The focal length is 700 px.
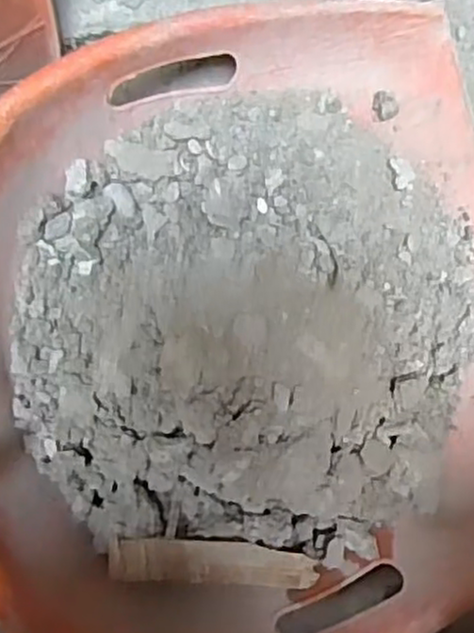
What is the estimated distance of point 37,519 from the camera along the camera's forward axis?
0.47m

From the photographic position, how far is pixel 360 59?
0.49 meters

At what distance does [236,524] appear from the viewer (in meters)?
0.47

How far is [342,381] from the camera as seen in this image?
1.557 feet

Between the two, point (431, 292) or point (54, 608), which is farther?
point (431, 292)

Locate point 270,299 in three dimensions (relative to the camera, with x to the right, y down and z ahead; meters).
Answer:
(0.024, -0.012, 0.487)

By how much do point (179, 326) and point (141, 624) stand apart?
0.20 meters

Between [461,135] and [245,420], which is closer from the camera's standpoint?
[245,420]

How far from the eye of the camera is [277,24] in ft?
1.52

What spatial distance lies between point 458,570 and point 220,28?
0.38m

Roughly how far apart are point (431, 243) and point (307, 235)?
0.09 m

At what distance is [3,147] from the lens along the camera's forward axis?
1.411ft

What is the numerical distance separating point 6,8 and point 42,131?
0.264 feet

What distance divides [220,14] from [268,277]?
0.17 meters

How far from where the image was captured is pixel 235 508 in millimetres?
484

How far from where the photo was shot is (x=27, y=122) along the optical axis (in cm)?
43.4

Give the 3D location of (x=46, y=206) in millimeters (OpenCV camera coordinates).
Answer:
(-131, -76, 485)

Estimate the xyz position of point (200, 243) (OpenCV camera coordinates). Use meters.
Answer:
(-0.026, -0.051, 0.498)

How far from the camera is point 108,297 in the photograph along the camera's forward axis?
490mm

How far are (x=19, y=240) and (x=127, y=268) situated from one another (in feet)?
0.25

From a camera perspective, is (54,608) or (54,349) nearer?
(54,608)
